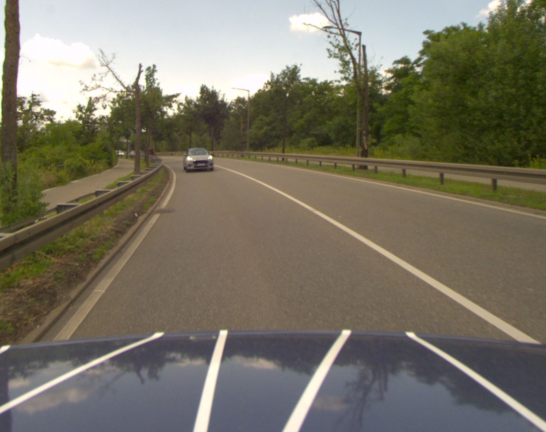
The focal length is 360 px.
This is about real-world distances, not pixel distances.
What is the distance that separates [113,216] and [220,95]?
45.9m

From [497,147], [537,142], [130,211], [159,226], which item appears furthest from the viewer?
[497,147]

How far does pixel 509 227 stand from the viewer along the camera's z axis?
8527 mm

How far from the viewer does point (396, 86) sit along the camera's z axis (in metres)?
32.6

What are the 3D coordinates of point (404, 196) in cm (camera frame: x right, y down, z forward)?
(421, -72, 1279)

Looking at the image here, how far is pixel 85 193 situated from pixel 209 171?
38.9 feet

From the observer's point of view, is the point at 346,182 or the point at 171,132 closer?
the point at 346,182

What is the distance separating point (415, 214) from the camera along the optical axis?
33.8 feet

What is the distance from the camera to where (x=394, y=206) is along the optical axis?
454 inches

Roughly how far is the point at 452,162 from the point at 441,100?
3.20m

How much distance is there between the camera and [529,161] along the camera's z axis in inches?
667

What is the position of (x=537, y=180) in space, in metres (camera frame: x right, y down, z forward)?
(9.48, -1.45, 14.75)

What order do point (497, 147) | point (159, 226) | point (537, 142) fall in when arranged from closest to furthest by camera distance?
1. point (159, 226)
2. point (537, 142)
3. point (497, 147)

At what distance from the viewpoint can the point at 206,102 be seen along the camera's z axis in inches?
1938

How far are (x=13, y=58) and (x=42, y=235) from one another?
2.35m

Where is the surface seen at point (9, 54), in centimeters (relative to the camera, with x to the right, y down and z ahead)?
(-342, -204, 401)

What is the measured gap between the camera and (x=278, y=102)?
27.2 metres

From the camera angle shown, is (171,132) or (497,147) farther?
(171,132)

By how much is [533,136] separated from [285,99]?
51.4ft

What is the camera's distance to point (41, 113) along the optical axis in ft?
86.1

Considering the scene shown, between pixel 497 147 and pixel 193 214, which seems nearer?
pixel 193 214

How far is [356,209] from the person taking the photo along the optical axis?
437 inches

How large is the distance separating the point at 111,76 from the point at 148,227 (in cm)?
1088
